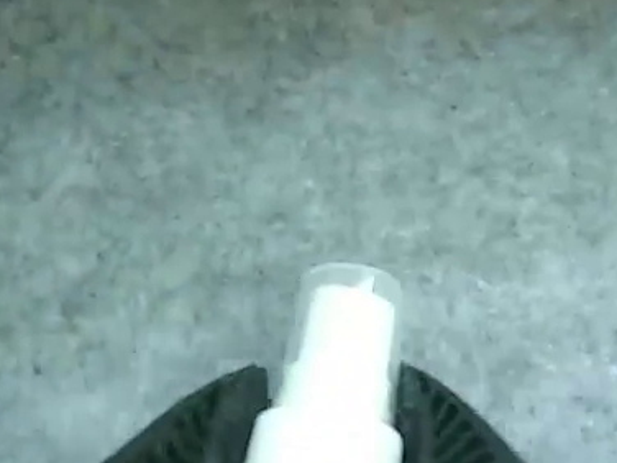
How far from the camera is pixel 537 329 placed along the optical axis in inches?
5.22

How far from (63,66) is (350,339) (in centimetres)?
8.4

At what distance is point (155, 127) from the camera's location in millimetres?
148

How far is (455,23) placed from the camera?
16.1 cm

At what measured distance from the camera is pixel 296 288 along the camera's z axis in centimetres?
13.5

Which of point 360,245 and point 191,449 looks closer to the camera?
point 191,449

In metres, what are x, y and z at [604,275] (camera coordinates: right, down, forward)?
(0.056, 0.008, 0.137)

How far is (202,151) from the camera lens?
0.146m

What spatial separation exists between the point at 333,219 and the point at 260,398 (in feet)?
0.121

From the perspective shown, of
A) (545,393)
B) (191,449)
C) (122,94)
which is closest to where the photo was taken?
(191,449)

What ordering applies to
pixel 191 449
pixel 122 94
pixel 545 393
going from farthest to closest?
1. pixel 122 94
2. pixel 545 393
3. pixel 191 449

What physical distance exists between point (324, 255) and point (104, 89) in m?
0.056

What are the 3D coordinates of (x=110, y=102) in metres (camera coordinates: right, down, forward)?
(-0.039, -0.025, 0.149)

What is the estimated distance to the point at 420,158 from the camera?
0.147 m

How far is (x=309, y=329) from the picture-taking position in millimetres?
115

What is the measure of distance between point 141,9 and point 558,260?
0.327 feet

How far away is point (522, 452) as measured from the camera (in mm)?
124

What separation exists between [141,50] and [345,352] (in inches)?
3.18

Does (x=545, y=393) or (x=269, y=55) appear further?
(x=269, y=55)

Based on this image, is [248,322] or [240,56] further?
[240,56]

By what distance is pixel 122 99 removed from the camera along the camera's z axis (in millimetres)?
150

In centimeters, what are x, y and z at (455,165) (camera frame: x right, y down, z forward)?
(2.9, -1.3, 14.7)

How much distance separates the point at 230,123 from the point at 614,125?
0.079 meters
